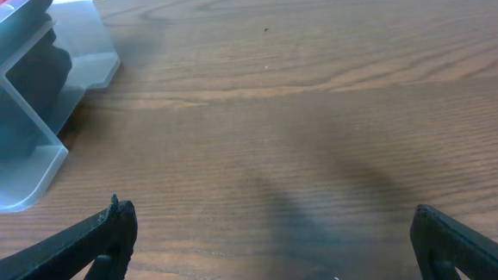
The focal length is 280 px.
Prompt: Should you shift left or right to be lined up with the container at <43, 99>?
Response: left

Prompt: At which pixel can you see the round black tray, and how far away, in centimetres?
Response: round black tray not visible

